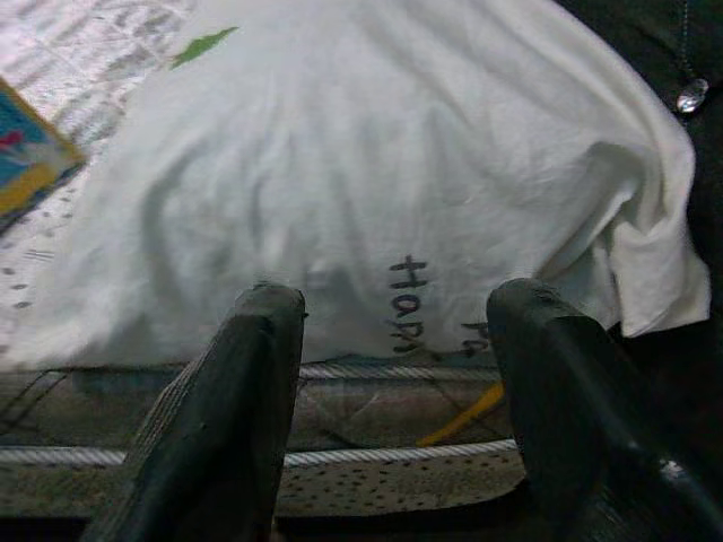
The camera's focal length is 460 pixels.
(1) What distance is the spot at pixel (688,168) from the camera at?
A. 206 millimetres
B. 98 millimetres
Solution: A
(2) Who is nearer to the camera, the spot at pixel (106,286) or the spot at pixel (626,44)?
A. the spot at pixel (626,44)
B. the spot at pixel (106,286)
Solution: B
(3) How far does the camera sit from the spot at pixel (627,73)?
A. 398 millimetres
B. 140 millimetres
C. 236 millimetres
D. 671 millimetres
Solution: C
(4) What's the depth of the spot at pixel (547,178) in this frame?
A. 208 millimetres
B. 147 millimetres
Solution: A
